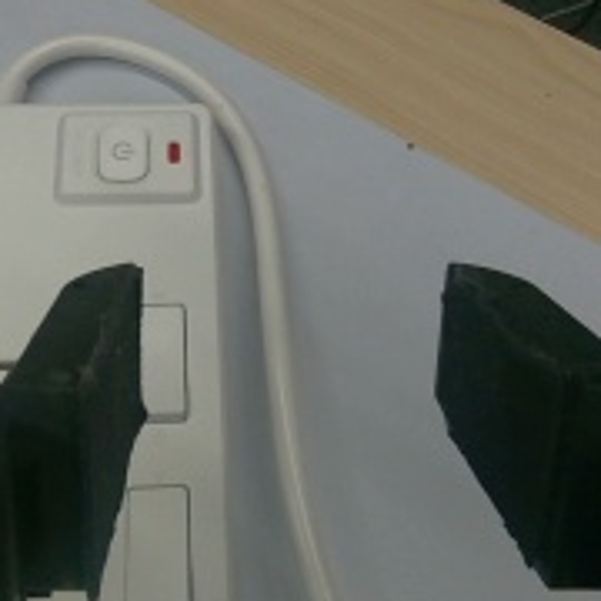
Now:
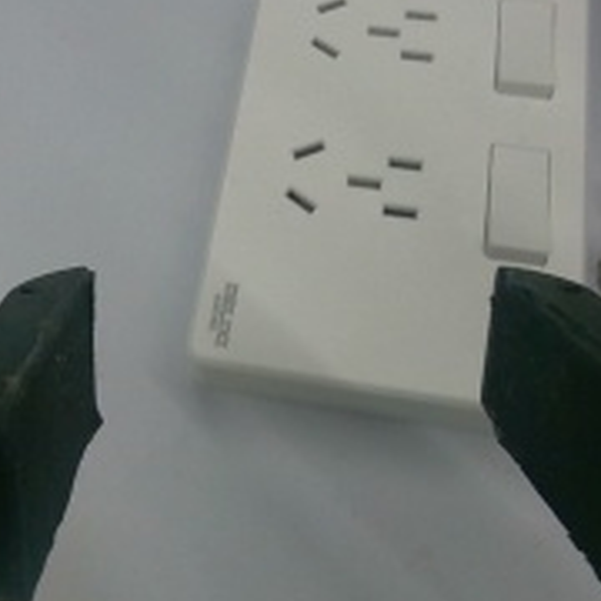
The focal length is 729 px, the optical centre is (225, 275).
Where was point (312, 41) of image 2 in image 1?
out of view
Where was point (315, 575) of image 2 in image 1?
out of view
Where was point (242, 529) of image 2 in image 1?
out of view
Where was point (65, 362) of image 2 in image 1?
on the gripper
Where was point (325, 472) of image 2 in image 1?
out of view
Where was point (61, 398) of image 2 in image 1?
on the gripper
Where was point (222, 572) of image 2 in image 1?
out of view
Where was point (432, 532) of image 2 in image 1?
out of view
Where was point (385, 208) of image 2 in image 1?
out of view
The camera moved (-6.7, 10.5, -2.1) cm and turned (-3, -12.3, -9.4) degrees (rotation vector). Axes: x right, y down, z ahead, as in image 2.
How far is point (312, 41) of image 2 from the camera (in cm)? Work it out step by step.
Match in image 1: out of view, so can't triangulate
Depth ~ 19.1 cm
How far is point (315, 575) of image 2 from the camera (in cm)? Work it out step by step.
Match in image 1: out of view, so can't triangulate
Depth ~ 16.6 cm
